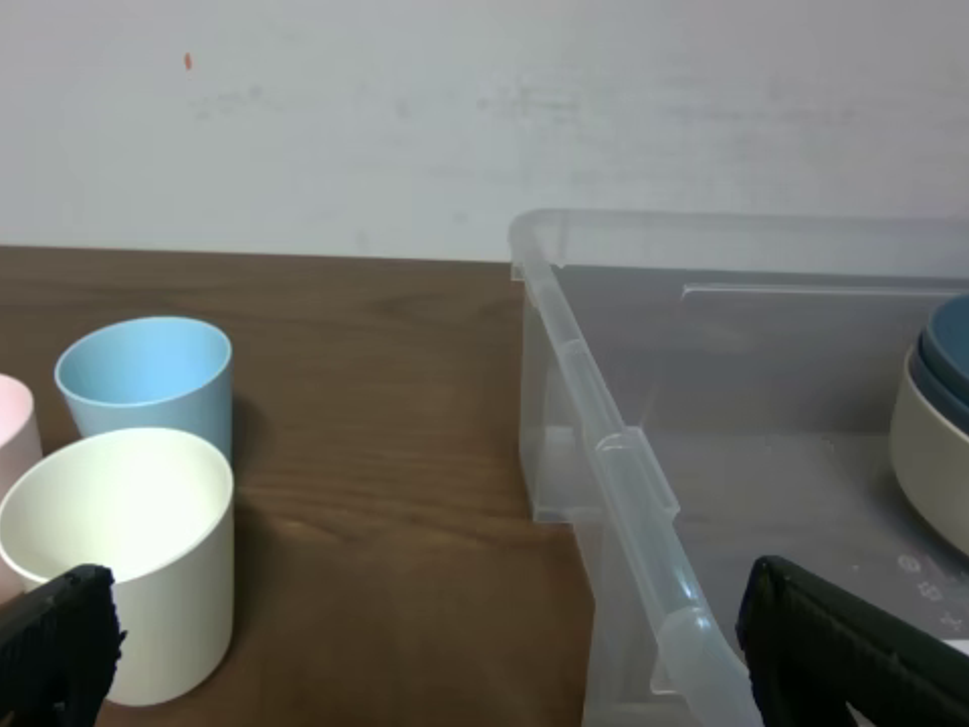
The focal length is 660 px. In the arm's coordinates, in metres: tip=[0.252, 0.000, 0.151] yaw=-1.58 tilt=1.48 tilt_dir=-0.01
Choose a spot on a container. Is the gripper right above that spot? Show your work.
Container: pixel (723, 326)
Where the gripper would land: below the picture
Offset right in the picture ≈ 0.167 m
Offset up in the picture ≈ 0.245 m
Picture right, in the arm's axes = (cos(yaw), sin(yaw)) = (cos(-1.58), sin(-1.58)) = (-0.009, -1.000)
Picture up, in the arm's axes = (-sin(yaw), cos(yaw)) = (1.000, -0.009)
Move = offset right × picture right + offset up × picture up = 0.167 × (-0.009, -1.000) + 0.245 × (1.000, -0.009) = (0.243, -0.169) m
Goal = tip + move = (0.252, 0.000) + (0.243, -0.169) = (0.495, -0.169) m
Distance to move = √(0.243² + (-0.169)²) = 0.296 m
Lined up (within 0.02 m)? 0.296 ≥ 0.02, so no
